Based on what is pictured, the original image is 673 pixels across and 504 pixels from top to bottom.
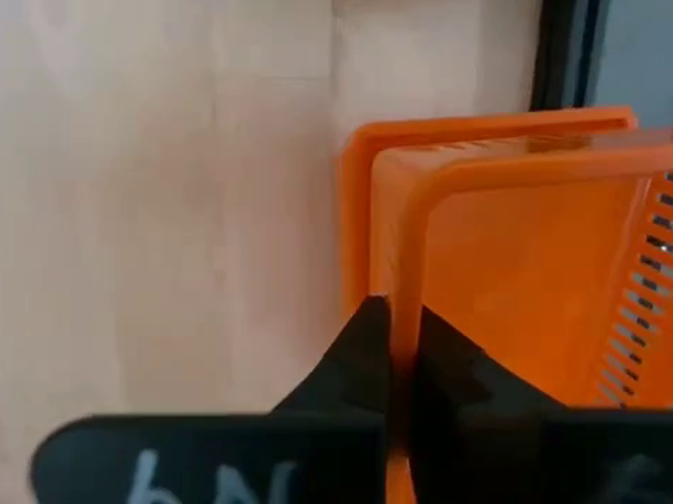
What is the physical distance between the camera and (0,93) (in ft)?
0.49

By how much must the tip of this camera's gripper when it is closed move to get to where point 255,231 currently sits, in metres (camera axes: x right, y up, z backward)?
(-0.045, 0.027, -0.080)

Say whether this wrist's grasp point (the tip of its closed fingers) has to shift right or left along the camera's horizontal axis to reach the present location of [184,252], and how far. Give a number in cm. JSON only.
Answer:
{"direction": "left", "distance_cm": 7.2}

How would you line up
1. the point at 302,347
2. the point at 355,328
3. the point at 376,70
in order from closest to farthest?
the point at 355,328, the point at 376,70, the point at 302,347

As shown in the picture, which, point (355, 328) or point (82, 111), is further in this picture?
point (82, 111)

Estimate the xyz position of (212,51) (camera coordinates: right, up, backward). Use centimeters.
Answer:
(-4.5, 7.3, -16.4)

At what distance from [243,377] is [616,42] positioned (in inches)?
9.19

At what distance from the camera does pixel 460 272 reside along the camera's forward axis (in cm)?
15.4

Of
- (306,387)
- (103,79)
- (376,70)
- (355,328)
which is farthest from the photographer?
(376,70)

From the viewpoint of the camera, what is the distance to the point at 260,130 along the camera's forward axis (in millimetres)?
178

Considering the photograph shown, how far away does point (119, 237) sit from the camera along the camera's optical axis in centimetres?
17.3

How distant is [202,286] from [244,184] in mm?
46

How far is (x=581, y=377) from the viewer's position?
18.3 centimetres

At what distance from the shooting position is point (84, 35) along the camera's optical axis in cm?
15.1

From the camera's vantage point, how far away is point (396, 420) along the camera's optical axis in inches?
3.23

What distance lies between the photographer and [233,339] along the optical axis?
7.86 inches

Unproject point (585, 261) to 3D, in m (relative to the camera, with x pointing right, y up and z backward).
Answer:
(0.091, -0.003, -0.164)

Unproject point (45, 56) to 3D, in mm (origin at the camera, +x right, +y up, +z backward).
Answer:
(-96, 65, -149)

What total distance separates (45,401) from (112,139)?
10.9cm

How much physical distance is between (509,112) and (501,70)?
19 mm

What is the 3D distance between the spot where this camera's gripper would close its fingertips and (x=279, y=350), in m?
0.11

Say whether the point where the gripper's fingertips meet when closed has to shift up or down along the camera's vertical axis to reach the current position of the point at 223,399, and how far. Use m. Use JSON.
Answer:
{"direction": "down", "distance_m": 0.049}

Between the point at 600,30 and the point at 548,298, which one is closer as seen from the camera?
the point at 548,298

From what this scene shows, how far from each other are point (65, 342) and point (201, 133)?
9.8cm

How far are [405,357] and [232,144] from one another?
0.412 feet

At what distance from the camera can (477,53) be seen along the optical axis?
19.5cm

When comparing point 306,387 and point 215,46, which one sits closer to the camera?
point 306,387
